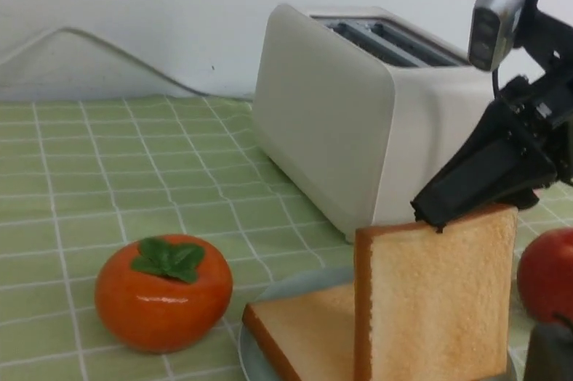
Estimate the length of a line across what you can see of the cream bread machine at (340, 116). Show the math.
Actual size: about 18.4 cm
Opposite edges: (295, 183), (406, 21)
Size in the image = sqrt((406 - 295)^2 + (183 - 21)^2) = 196 px
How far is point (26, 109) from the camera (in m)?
0.709
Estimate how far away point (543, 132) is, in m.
0.352
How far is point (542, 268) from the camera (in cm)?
50.2
